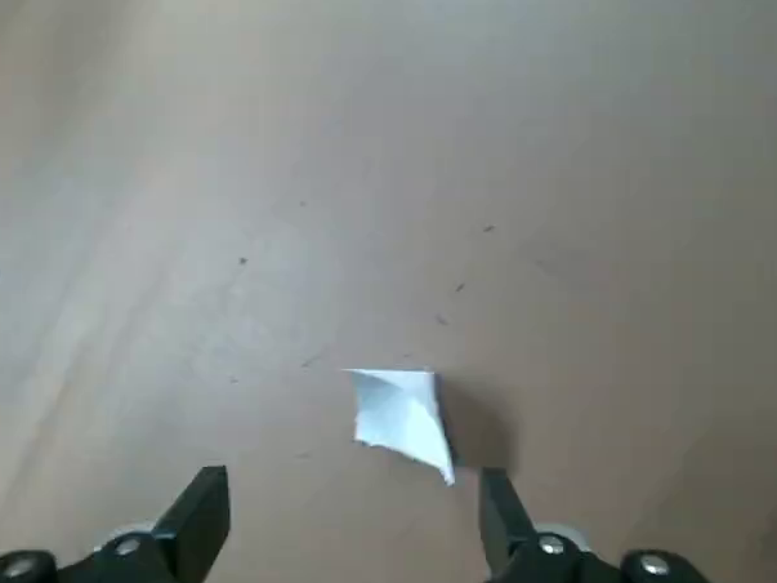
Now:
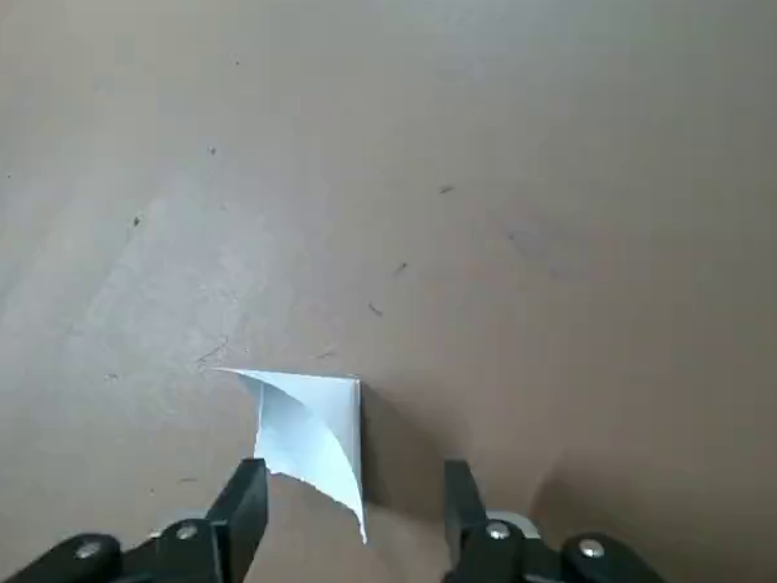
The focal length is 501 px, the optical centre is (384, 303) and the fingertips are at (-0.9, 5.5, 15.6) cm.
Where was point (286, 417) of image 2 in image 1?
[381, 402]
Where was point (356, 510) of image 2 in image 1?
[441, 466]
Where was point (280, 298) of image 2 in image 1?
[365, 314]
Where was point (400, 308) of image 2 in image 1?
[460, 318]
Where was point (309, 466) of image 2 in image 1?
[401, 438]
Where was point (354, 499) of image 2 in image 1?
[440, 458]
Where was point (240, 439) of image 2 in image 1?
[343, 421]
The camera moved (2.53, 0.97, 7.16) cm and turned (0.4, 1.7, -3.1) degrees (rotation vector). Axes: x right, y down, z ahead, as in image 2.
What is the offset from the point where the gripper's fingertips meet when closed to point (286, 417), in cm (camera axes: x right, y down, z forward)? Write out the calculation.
Same point in image 1: (381, 402)
Lens distortion: small
With the camera's turn undone = (381, 402) rotated by (-0.4, -1.7, 3.1) degrees = (361, 405)
Parallax in x = 361 - 286 = 75 px
Pixels from centre = 361 - 384 = -23 px
Depth = (focal length · move right - pixels from centre · move ahead) / parallax = (501 · 2.53 - (-23) · 7.16) / 75 = (1267.53 - (-164.68)) / 75 = 1432.21 / 75 = 19.1 cm
Right of the camera = (x - centre x) · depth / focal length = (286 - 384) · 19.1 / 501 = -3.7 cm
Down from the camera = (y - centre y) · depth / focal length = (417 - 303) · 19.1 / 501 = 4.3 cm
Offset = (right, down, depth) - fingertips = (-3.7, 4.3, 19.1) - (-0.9, 5.5, 15.6) = (-2.8, -1.2, 3.5) cm
Would the fingertips close on that exact spot? no
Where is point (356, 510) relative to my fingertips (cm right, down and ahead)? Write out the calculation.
Same point in image 1: (441, 466)
Lens distortion: small
With the camera's turn undone = (441, 466) rotated by (-0.4, -1.7, 3.1) degrees = (417, 472)
Parallax in x = 417 - 356 = 61 px
Pixels from centre = 417 - 384 = 33 px
Depth = (focal length · move right - pixels from centre · move ahead) / parallax = (501 · 2.53 - 33 · 7.16) / 61 = (1267.53 - 236.28) / 61 = 1031.25 / 61 = 16.9 cm
Right of the camera = (x - centre x) · depth / focal length = (356 - 384) · 16.9 / 501 = -0.9 cm
Down from the camera = (y - centre y) · depth / focal length = (510 - 303) · 16.9 / 501 = 7.0 cm
Offset = (right, down, depth) - fingertips = (-0.9, 7.0, 16.9) - (-0.9, 5.5, 15.6) = (0.0, 1.5, 1.3) cm
Would the fingertips close on that exact spot? maybe
